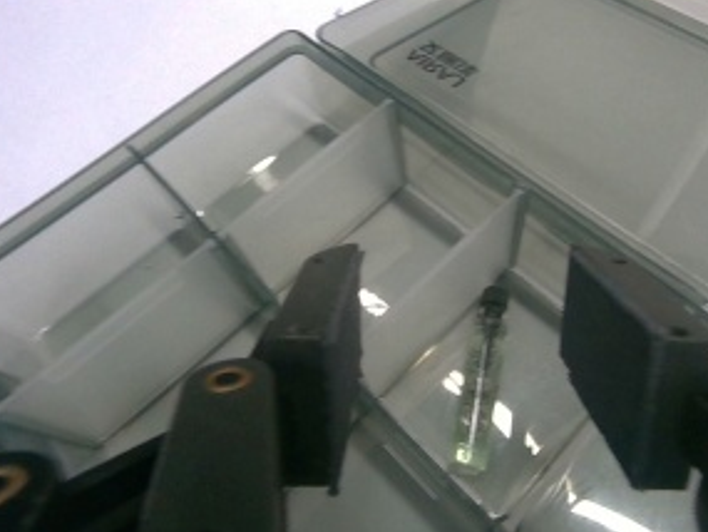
Which is at less depth: the point at (x=137, y=165) or the point at (x=110, y=18)?
Answer: point at (x=137, y=165)
What's the range from the camera to the point at (x=398, y=513)? In millimeters, please. Just the number.
Answer: 141
delta depth the point at (x=165, y=254) vs the point at (x=428, y=110)? In millimeters, please. Just the number.
Answer: 36
What's the camera depth reading for the point at (x=85, y=456)? In millimeters, please. Just the number.
Answer: 161
Checking: how far is the point at (x=291, y=252) from my camera right now? In millimeters, please. Just the number.
Answer: 169
